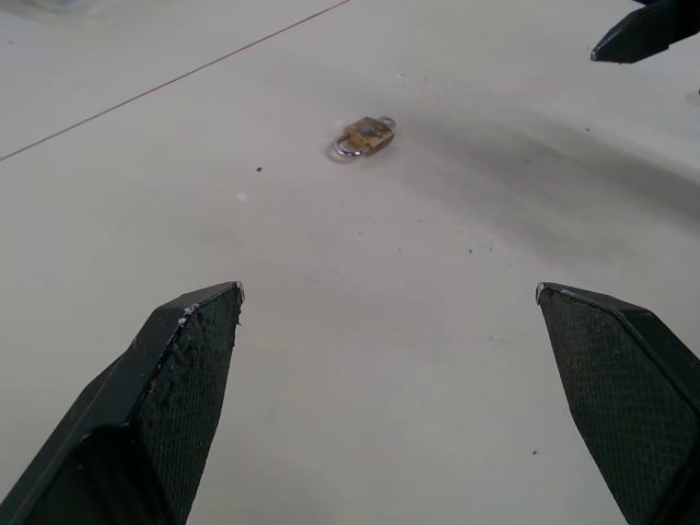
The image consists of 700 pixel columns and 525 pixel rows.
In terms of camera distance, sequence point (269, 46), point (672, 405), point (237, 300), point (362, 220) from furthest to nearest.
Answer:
point (269, 46) > point (362, 220) > point (237, 300) > point (672, 405)

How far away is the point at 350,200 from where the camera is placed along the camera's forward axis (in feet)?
0.75

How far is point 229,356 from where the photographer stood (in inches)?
3.62

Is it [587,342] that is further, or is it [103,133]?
[103,133]

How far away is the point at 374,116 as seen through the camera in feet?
0.93

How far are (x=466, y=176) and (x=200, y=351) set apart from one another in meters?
0.22

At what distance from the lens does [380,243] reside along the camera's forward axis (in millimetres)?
215

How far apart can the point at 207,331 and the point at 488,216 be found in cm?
20.0

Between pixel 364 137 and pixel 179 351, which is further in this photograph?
pixel 364 137

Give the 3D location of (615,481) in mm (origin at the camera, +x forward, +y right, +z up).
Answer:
(72, 45, -37)

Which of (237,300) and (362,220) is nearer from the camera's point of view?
(237,300)

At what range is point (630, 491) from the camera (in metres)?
0.07

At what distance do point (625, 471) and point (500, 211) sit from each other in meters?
0.20

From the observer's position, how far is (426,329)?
0.18 m

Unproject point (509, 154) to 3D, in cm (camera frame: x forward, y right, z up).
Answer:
(29.1, 10.8, 7.4)

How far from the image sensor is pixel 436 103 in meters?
0.31

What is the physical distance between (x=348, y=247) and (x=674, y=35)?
0.724 feet

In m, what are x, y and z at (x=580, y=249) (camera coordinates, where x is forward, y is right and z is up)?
(0.243, 0.130, 0.008)

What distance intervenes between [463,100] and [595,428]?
0.961ft

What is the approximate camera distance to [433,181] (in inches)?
10.03

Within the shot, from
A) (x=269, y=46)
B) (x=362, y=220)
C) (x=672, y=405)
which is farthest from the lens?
(x=269, y=46)

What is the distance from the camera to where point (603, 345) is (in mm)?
77

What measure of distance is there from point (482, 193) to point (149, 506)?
0.24 meters
